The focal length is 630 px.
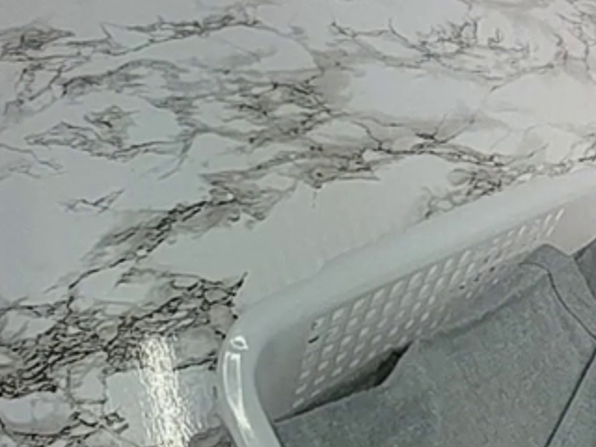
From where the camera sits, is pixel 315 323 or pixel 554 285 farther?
pixel 554 285

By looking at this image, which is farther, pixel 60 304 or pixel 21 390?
pixel 60 304

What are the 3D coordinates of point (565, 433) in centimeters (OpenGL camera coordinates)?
(13.2, -10.3, -28.0)

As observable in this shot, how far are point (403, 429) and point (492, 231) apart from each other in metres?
0.105

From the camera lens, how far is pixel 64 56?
410mm

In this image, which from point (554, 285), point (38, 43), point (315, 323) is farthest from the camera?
point (38, 43)

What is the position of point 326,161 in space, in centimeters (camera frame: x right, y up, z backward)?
(1.9, 4.1, -41.6)

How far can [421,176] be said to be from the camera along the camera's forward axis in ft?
1.410

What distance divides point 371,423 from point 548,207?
0.150m

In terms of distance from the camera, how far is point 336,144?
1.398 feet

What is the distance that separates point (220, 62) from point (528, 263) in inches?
10.06

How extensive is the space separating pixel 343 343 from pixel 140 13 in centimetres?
30.6

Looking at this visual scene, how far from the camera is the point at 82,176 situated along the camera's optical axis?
1.203 ft

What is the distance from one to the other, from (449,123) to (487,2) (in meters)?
0.190

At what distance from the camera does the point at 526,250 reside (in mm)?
322

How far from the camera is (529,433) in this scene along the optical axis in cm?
27.9

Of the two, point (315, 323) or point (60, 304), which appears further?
point (60, 304)

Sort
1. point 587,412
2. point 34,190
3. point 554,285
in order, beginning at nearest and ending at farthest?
point 587,412 → point 554,285 → point 34,190

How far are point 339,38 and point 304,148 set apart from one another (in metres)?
0.122

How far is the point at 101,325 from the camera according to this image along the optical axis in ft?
1.058

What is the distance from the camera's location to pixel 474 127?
46.9cm

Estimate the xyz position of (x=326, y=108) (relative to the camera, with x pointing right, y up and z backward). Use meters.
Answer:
(0.020, 0.081, -0.441)

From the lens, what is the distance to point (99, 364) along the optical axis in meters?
0.311
